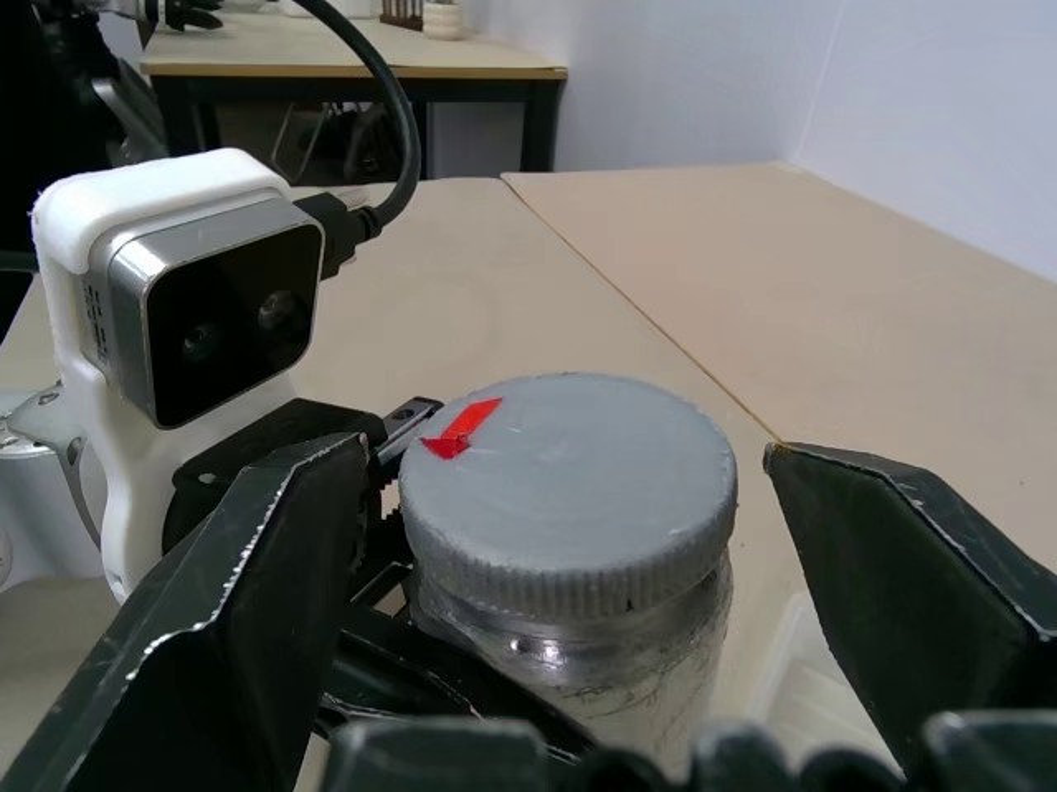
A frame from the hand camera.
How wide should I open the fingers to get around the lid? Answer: 4.7 cm
